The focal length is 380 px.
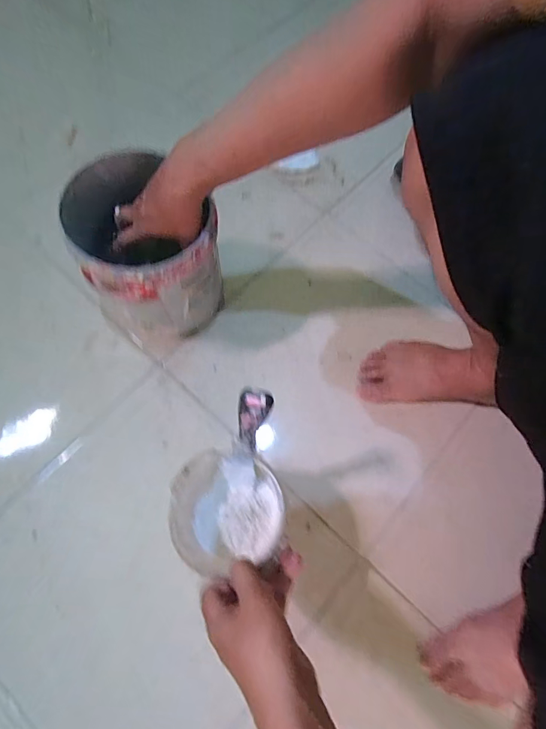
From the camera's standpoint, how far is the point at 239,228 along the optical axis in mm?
654

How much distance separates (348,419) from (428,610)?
26.4cm

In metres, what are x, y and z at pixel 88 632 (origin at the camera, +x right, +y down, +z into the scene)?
(-0.233, 0.338, 0.476)

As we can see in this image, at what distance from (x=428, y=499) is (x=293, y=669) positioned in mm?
325

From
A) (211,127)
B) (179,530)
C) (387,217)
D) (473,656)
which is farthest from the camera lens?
(387,217)

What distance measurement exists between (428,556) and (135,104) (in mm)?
1062

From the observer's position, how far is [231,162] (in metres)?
0.36

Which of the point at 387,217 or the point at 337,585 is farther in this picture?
the point at 387,217

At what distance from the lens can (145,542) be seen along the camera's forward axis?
51.5 cm

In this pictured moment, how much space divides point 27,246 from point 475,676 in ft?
2.97

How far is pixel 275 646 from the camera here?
0.29 metres

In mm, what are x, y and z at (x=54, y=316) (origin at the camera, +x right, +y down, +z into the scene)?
(-348, -77, 600)

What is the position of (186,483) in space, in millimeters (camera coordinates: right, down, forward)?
(-94, 130, 411)

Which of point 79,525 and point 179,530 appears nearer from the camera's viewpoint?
point 179,530

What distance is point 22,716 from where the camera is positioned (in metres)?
0.44

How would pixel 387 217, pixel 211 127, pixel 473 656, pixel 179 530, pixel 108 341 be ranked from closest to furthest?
pixel 211 127 → pixel 179 530 → pixel 473 656 → pixel 108 341 → pixel 387 217

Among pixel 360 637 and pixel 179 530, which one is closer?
pixel 179 530

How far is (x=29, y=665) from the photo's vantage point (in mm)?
458

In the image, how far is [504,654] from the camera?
46.1 centimetres

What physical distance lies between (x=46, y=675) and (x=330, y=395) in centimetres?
50.5

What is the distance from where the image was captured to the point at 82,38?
893mm

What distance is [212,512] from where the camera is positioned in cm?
43.3

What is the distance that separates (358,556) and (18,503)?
0.46 m
